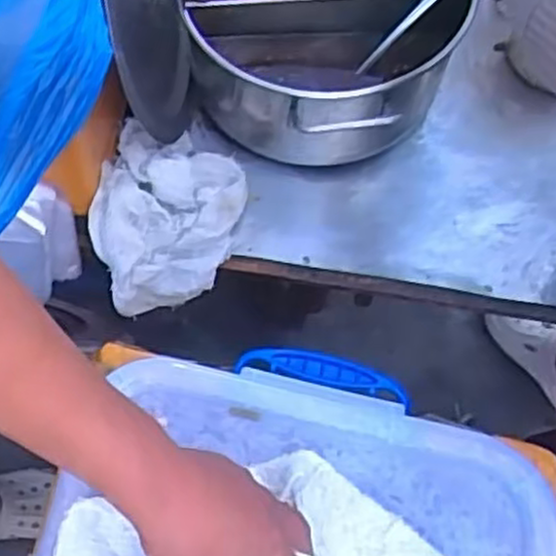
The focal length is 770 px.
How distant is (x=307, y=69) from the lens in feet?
2.97

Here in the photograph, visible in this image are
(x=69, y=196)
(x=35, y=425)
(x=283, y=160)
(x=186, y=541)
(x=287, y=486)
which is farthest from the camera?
(x=283, y=160)

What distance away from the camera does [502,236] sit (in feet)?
2.88

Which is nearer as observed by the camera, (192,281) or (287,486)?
(287,486)

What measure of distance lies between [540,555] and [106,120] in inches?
22.13

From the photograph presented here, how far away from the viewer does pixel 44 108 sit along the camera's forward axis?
57.1 centimetres

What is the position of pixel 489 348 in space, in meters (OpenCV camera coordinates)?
(0.381, 0.124, 1.508)

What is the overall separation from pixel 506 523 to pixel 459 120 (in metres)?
0.49

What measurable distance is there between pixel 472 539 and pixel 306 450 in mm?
135

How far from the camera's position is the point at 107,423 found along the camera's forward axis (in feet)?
1.36

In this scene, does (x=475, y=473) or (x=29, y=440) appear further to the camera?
(x=475, y=473)

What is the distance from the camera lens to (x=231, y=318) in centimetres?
106.1

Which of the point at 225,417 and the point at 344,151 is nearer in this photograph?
the point at 225,417

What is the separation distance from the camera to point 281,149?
2.831ft

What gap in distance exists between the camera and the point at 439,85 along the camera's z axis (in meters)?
0.91

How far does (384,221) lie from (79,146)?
35.0 cm

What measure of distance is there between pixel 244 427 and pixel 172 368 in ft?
0.24

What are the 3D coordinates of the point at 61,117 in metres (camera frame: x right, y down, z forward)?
(-0.173, -0.129, 0.591)

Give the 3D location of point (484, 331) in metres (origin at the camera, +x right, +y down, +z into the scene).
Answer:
(0.373, 0.094, 1.504)

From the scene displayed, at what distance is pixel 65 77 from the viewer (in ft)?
1.89

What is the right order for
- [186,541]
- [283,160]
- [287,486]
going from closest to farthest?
[186,541], [287,486], [283,160]

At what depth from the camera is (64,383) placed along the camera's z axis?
400 millimetres

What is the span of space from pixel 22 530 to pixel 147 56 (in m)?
0.85
